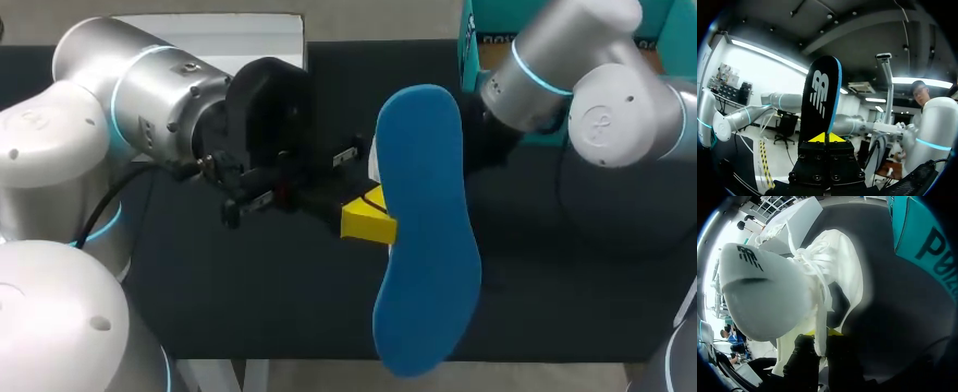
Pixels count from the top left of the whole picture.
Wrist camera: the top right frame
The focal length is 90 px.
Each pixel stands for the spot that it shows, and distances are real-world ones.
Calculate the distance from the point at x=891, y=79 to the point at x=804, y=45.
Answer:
282.8 centimeters
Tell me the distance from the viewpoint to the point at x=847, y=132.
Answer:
44.2 centimeters
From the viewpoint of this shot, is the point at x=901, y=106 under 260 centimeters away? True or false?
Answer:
false
